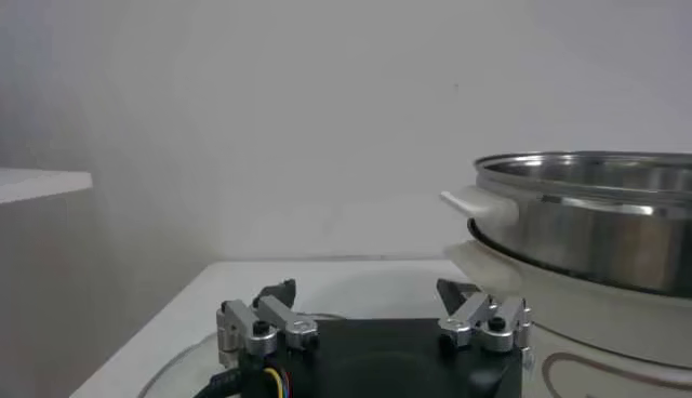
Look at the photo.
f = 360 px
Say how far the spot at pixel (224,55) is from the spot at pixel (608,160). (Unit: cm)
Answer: 62.6
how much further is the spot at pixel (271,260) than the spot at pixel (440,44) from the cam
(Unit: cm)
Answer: 9.8
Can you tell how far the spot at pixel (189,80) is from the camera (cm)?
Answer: 64.3
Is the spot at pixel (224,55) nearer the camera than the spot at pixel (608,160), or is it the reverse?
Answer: spot at pixel (608,160)
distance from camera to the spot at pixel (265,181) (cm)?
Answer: 68.4
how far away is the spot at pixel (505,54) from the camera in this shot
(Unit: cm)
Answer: 62.0
